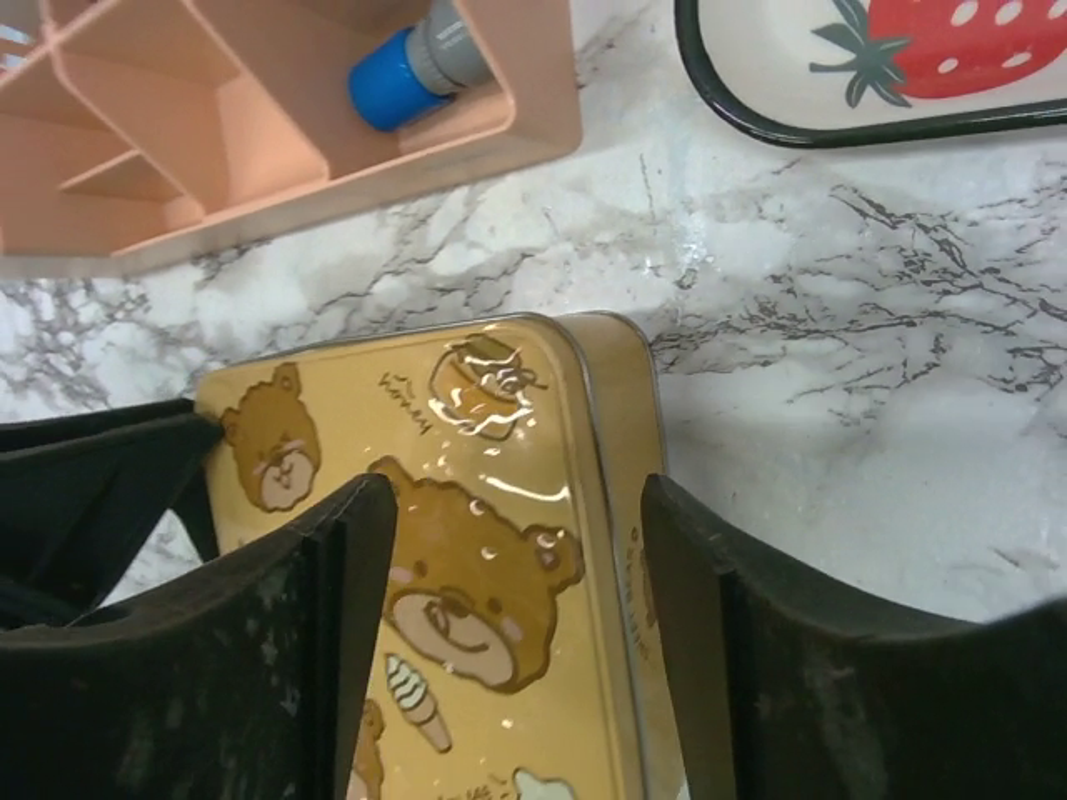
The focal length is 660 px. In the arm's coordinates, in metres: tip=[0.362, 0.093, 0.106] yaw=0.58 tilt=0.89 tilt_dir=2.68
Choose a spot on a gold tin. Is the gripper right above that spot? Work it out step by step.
Gold tin: pixel (509, 429)
Going straight down, the gripper lands at: (592, 458)
Gap right in the image ≈ -0.023 m
Gap up in the image ≈ 0.008 m
Image right, in the arm's axes = (cos(yaw), sin(yaw)) = (cos(0.58), sin(0.58)) = (0.836, 0.548)
Image up, in the arm's axes = (-sin(yaw), cos(yaw)) = (-0.548, 0.836)
Move = gap right × image right + gap up × image up = -0.023 × (0.836, 0.548) + 0.008 × (-0.548, 0.836) = (-0.024, -0.006) m
New position = tip + move = (0.362, 0.093) + (-0.024, -0.006) = (0.338, 0.087) m
Length of the move = √((-0.024)² + (-0.006)²) = 0.025 m
Lined up (within 0.02 m)? 0.025 ≥ 0.02, so no
